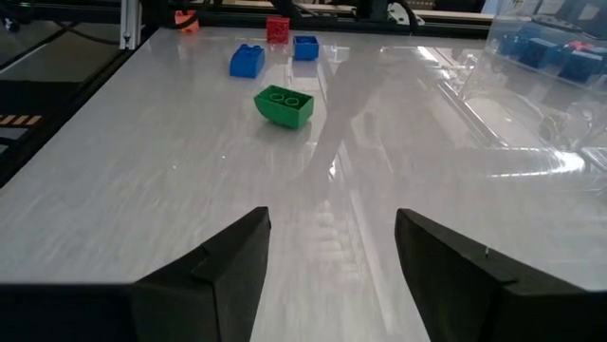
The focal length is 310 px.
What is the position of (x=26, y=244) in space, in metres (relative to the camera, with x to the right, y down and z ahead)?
(-0.165, 0.045, 0.183)

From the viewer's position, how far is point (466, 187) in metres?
0.246

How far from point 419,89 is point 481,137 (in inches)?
4.01

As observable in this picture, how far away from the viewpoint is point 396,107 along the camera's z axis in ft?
1.107

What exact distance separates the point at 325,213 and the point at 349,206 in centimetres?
1.9

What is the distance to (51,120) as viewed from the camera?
0.912 feet

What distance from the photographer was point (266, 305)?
0.540 ft

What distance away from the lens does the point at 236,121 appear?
29.8 centimetres

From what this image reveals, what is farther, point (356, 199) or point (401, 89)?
point (401, 89)

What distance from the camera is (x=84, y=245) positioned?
18.5cm

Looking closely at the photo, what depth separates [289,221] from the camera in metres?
0.208

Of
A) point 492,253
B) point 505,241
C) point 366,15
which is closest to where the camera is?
point 492,253

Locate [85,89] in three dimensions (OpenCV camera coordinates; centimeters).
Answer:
(-23.0, -8.5, 32.7)

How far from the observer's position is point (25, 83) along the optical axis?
6.116 ft

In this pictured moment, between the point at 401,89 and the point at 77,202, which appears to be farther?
the point at 401,89

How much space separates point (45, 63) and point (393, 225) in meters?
2.597

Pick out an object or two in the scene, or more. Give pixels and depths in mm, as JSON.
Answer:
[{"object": "red block", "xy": [276, 28], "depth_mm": 451}, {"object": "green block", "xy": [284, 104], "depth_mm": 280}]

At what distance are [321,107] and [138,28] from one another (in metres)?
0.299
